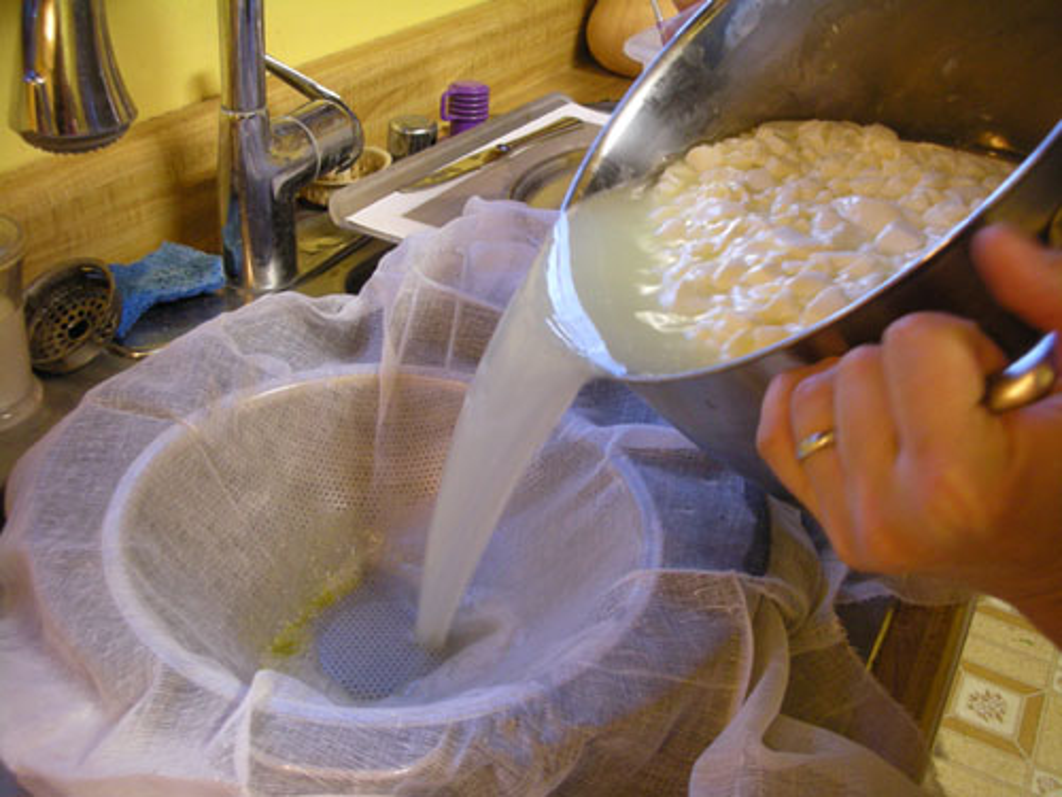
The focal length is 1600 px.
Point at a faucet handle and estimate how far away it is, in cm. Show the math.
Location: (317, 94)
Opposite edges: (268, 54), (360, 154)
Span in pixels = √((360 - 268)² + (154 - 54)²) = 136 px
Actual span ≈ 10.5 cm
Distance = focal length × actual span / span in pixels = 1600 × 10.5 / 136 = 123.5 cm
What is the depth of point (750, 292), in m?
0.922
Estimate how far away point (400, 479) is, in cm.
112.6
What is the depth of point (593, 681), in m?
0.876
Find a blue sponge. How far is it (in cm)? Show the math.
Location: (164, 281)
Opposite edges: (122, 298), (219, 258)
Span in pixels = √((219 - 122)² + (298 - 258)²) = 105 px
Actual span ≈ 8.1 cm
Distance = focal length × actual span / span in pixels = 1600 × 8.1 / 105 = 123.4 cm
